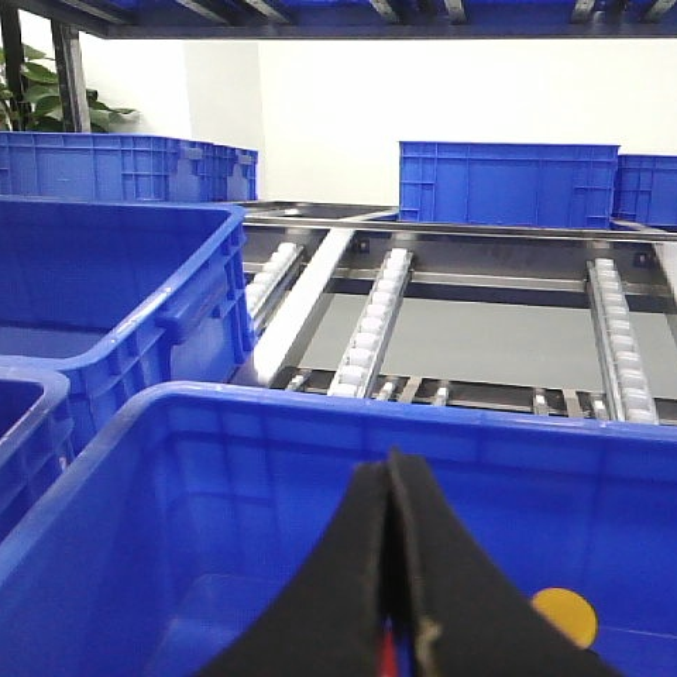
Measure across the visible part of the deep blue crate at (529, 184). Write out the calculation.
Physical span ≈ 42.6 cm
Edge pixels: (401, 183), (613, 187)
Apparent span = √((613 − 401)² + (187 − 183)²) = 212 px
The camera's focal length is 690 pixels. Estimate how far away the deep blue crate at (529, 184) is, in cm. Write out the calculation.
Depth = focal length × physical span / apparent span = 690 × 42.6 / 212 = 138.7 cm
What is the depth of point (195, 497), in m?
0.47
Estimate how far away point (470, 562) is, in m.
0.08
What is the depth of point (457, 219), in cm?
146.6
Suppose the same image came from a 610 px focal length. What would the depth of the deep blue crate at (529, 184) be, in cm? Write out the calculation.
Depth = focal length × physical span / apparent span = 610 × 42.6 / 212 = 122.6 cm
